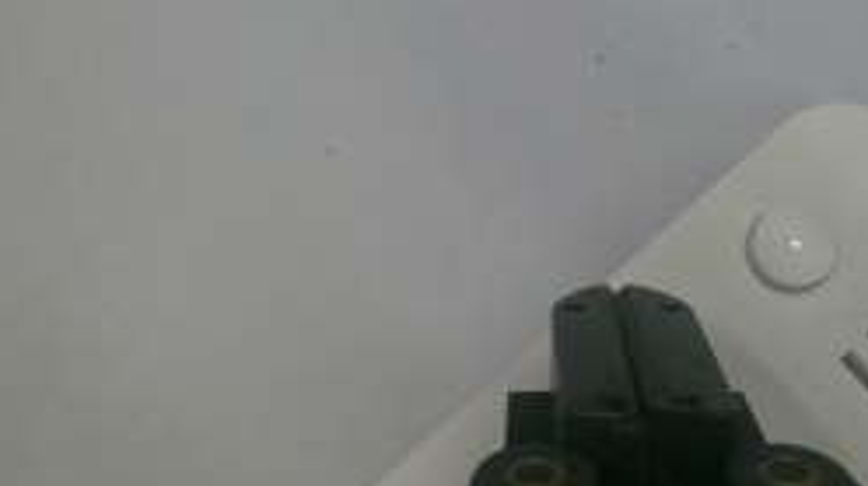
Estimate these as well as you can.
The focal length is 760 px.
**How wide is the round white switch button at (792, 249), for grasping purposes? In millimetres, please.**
15mm, roughly.

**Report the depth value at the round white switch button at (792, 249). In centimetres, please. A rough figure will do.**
Maybe 13cm.

